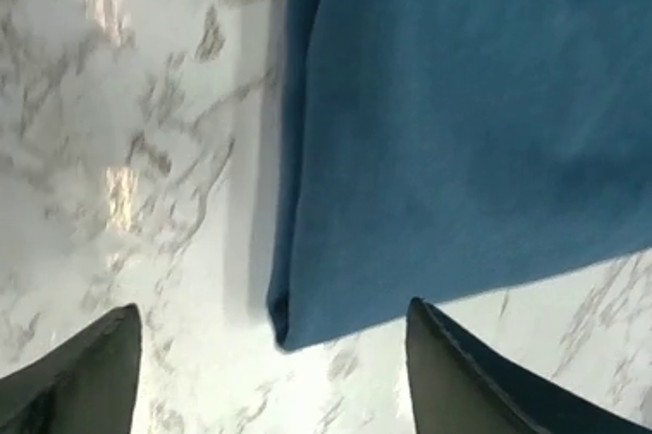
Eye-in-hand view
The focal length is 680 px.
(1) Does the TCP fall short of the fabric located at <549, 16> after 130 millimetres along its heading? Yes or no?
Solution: no
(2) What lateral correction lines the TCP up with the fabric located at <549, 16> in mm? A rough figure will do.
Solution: 78 millimetres right
